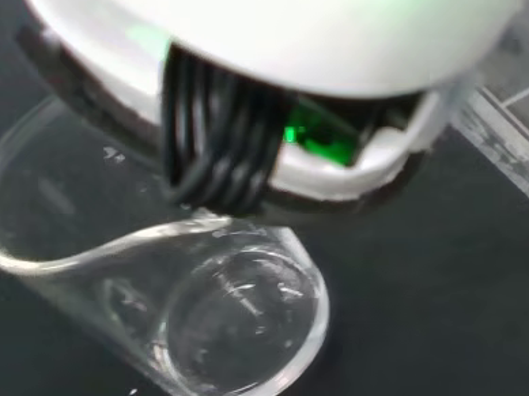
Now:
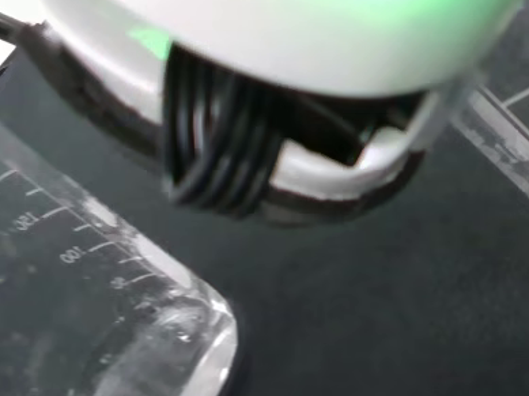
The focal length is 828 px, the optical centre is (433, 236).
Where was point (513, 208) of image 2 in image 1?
out of view
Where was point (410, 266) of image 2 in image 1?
[498, 289]
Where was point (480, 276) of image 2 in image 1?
out of view
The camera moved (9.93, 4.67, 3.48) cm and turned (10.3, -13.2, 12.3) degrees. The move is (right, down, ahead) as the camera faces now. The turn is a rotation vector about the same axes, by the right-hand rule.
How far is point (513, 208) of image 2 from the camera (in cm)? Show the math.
In image 1: out of view, so can't triangulate
Depth ~ 21.8 cm
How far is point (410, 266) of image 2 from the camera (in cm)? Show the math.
In image 1: (498, 289)
Lens distortion: small
Corrected for the turn = (498, 289) rotated by (-10.3, 13.2, -12.3) degrees = (728, 410)
Parallax in x = 728 - 410 = 318 px
Pixels from centre = 728 - 433 = 295 px
Depth = (focal length * move right - pixels from centre * move ahead) / parallax = (828 * 9.93 - 295 * 3.48) / 318 = (8222.04 - 1026.6) / 318 = 7195.44 / 318 = 22.6 cm
